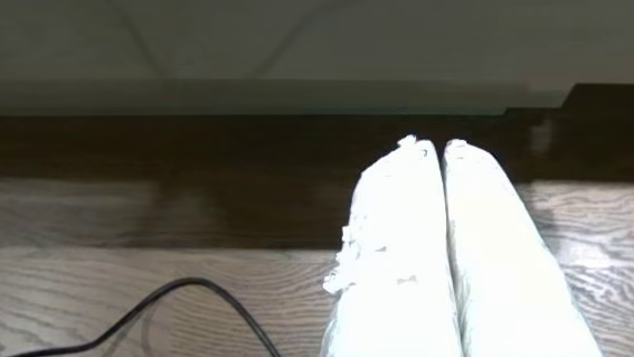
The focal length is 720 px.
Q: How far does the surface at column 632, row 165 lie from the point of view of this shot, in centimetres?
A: 85.2 cm
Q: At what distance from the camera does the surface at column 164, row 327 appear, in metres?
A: 0.857 m
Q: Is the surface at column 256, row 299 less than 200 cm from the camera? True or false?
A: true
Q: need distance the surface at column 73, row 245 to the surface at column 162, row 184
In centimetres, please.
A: 13.0 cm
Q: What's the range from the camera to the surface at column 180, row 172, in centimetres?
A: 91.2 cm
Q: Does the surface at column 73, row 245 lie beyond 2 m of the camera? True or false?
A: false
